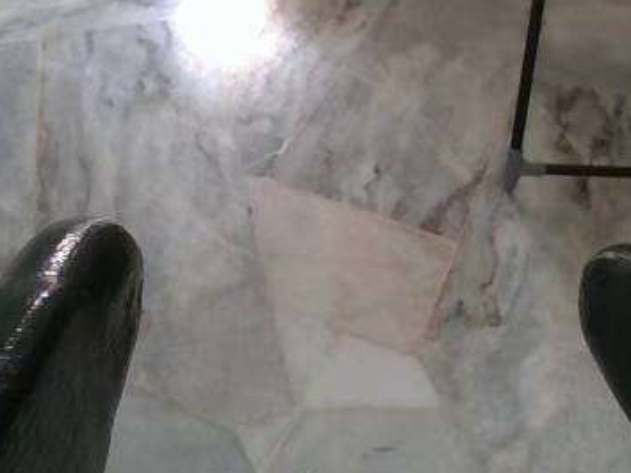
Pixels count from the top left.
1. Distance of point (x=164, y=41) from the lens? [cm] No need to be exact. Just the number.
133
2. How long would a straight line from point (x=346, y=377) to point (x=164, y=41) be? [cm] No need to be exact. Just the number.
76
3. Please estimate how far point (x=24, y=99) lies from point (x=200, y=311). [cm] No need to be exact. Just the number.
54
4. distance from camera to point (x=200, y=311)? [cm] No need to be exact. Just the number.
94
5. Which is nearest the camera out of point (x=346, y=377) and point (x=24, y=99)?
point (x=346, y=377)
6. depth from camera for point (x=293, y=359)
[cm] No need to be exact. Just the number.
90
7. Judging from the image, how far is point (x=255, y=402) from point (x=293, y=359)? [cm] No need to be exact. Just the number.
7
